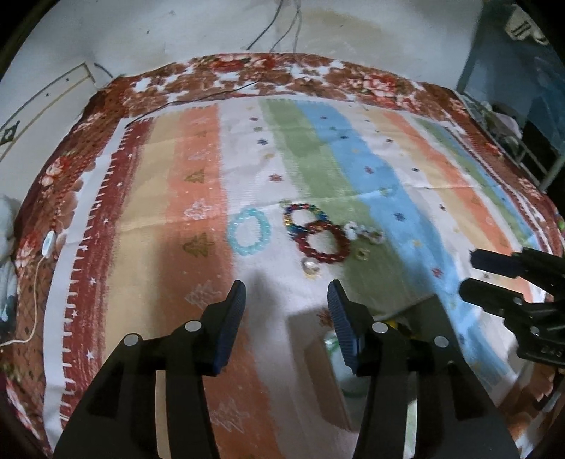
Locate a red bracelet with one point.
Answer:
(325, 243)

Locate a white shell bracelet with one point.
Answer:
(365, 233)

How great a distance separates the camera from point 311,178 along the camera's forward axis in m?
0.37

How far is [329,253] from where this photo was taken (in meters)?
0.28

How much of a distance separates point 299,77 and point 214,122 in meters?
0.48

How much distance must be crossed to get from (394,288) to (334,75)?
0.88 m

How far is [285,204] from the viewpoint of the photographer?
0.33 metres

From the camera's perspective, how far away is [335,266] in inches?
10.71

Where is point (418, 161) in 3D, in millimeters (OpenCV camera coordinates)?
(342, -186, 465)

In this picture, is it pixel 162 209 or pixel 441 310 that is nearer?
pixel 441 310

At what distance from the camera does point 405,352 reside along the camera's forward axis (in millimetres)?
60

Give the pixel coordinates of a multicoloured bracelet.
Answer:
(305, 215)

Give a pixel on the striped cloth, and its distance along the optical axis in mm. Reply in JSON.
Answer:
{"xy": [335, 151], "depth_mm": 428}

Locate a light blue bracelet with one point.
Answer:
(249, 231)

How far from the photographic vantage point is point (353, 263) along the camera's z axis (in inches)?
10.95

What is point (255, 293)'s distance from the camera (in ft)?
0.78

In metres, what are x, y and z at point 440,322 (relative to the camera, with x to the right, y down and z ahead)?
(0.162, 0.094, 0.171)

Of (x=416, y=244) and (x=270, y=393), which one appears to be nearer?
(x=270, y=393)

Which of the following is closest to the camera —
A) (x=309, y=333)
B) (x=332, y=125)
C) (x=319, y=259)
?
(x=309, y=333)

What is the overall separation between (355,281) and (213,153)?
0.33 meters

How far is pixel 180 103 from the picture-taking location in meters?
0.51

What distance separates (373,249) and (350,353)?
0.803 feet
